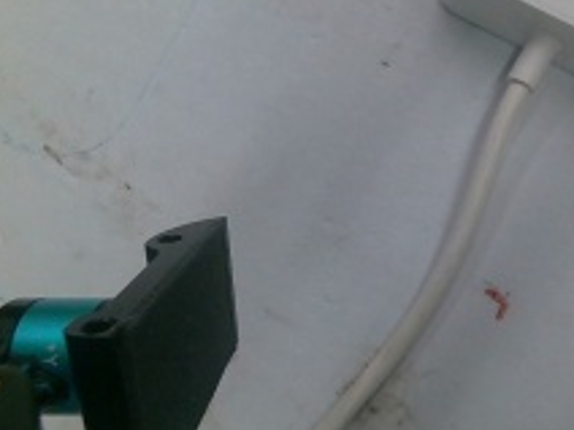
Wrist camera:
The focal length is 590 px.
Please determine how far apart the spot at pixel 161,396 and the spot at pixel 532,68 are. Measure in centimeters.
15.7
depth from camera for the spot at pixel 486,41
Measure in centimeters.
20.3
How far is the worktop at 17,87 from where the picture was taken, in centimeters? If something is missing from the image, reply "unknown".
24.9
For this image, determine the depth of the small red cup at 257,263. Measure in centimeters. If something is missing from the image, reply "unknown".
unknown
